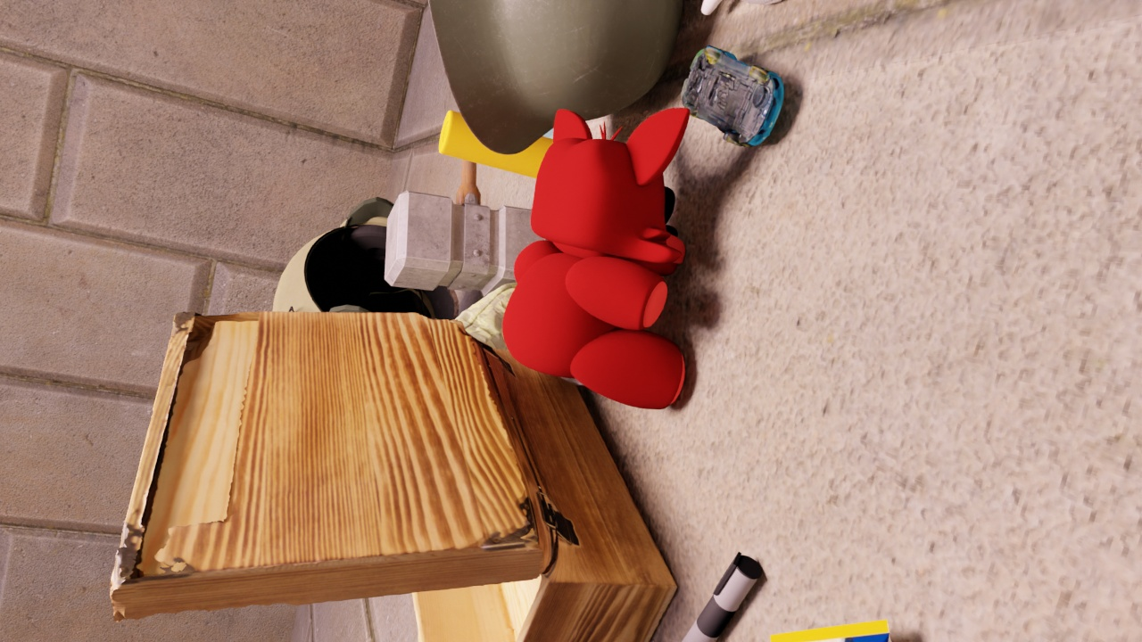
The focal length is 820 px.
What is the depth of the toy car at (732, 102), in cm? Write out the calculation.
Edge pixels: (687, 77), (778, 119)
True size ≈ 6.5 cm
Apparent size = √((778 - 687)² + (119 - 77)²) = 100 px
Depth = focal length × true size / apparent size = 820 × 6.5 / 100 = 53.3 cm
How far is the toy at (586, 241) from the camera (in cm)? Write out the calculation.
Edge pixels: (661, 110), (657, 408)
True size ≈ 21.1 cm
Apparent size = √((661 - 657)² + (408 - 110)²) = 298 px
Depth = focal length × true size / apparent size = 820 × 21.1 / 298 = 58.1 cm
